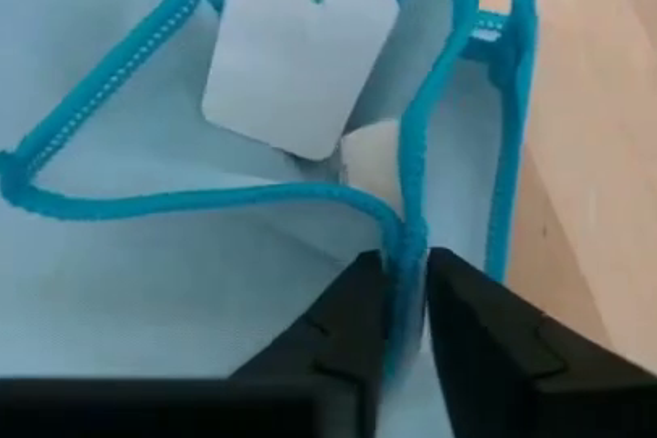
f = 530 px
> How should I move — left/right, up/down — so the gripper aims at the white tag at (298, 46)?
Left by 2.3 cm, then up by 4.2 cm.
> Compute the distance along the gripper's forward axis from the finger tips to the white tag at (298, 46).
2.6 cm.
